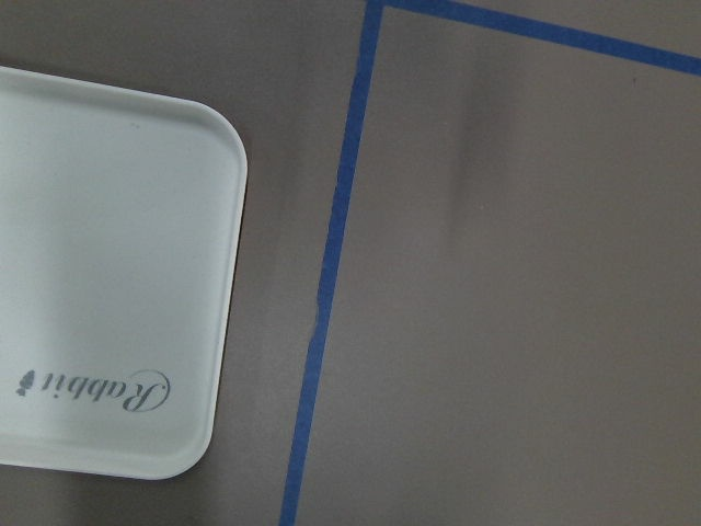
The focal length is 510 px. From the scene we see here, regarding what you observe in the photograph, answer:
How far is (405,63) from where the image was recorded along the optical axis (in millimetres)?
294

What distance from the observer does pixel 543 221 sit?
1.033ft

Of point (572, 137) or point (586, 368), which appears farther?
point (586, 368)

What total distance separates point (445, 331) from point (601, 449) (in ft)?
0.46

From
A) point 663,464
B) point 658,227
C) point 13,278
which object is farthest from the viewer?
point 663,464

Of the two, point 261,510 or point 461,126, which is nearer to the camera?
point 461,126

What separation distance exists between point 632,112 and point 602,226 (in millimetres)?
71

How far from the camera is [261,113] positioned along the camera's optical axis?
29.1cm

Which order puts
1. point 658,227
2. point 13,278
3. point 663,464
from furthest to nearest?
point 663,464 → point 658,227 → point 13,278

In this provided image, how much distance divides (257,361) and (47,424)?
132 mm

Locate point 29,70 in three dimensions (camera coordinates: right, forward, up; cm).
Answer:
(-17.8, 27.8, 10.5)

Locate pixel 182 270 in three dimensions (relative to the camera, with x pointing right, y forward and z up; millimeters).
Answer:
(-99, 298, -5)

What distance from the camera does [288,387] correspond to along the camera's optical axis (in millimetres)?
318

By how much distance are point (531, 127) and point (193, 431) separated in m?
0.28

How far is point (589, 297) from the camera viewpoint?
0.33 m

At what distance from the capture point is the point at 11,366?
0.980 feet

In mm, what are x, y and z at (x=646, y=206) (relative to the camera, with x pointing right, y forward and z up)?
(187, 319, 34)

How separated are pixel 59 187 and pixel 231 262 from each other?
0.342 feet

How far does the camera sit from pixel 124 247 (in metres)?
0.29

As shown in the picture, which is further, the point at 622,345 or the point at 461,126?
the point at 622,345

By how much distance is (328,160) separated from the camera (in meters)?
0.30

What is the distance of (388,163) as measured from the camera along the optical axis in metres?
0.30

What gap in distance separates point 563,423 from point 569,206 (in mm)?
145
